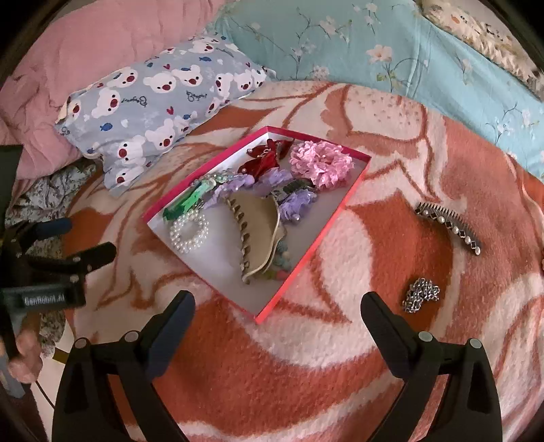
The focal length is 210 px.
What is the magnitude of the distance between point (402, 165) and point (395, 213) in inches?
4.87

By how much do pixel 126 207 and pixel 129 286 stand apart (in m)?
0.172

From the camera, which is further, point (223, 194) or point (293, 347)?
point (223, 194)

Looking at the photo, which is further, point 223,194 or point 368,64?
point 368,64

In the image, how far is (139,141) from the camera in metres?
0.333

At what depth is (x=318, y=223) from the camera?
9.71 inches

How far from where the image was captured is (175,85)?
33.7 cm

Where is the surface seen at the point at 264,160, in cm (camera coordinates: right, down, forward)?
(-1.7, -10.8, 30.2)

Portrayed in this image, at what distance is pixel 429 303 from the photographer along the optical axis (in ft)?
0.598

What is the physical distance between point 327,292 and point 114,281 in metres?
0.271

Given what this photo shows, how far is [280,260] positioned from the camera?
0.217 metres

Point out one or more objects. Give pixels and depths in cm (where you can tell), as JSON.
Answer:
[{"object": "pink flower", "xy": [321, 163], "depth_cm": 27.0}, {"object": "pearl hair comb", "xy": [449, 224], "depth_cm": 21.4}, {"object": "pearl bracelet", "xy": [177, 235]}, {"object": "white floor", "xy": [231, 282], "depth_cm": 21.0}]

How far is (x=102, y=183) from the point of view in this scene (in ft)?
1.210

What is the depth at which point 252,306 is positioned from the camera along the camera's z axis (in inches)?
7.61

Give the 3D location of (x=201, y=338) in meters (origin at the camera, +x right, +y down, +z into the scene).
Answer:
(-0.070, 0.099, 0.170)

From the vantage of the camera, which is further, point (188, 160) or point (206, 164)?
point (188, 160)

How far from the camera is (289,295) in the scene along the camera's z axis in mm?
199

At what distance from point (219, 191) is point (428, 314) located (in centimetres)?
30.1
